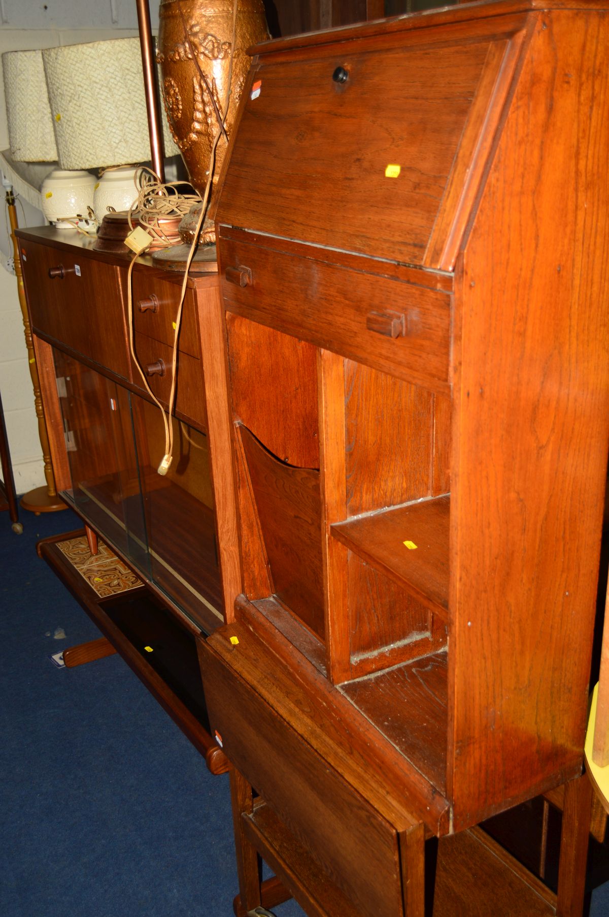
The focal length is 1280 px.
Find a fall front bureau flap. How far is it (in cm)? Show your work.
Position in the image: (373, 140)
Edge pixels: (216, 215), (510, 80)
Size in the image = √((510 - 216)² + (215 - 80)²) = 324 px
Physical size ≈ 55.5 cm
Distance = focal length × physical size / size in the image = 1280 × 55.5 / 324 = 219.3 cm
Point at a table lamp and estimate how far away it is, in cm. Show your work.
Position in the image: (103, 120)
Edge pixels: (88, 43), (121, 249)
Size in the image = √((121 - 88)² + (249 - 43)²) = 209 px
Physical size ≈ 53.5 cm
Distance = focal length × physical size / size in the image = 1280 × 53.5 / 209 = 327.7 cm
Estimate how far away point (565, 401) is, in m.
2.209
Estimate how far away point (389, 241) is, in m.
2.152
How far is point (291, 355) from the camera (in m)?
2.812
